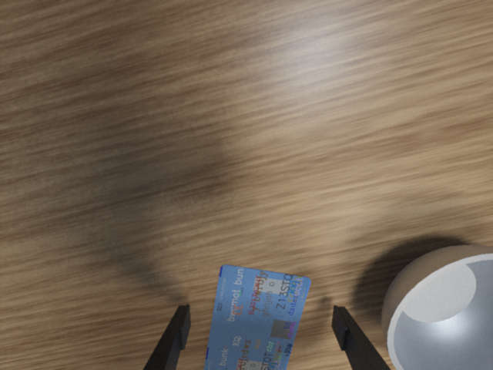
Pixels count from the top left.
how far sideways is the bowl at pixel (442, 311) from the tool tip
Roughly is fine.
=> Should be 11 cm to the right.
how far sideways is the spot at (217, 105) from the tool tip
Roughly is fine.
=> Should be 2 cm to the left.
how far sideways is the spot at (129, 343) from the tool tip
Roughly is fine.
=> Should be 8 cm to the left.
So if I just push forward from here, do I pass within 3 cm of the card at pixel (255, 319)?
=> yes
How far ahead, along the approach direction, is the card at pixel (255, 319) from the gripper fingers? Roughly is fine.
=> 1 cm along the approach axis.
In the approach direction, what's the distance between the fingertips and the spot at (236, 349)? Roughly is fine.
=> Around 1 cm forward.
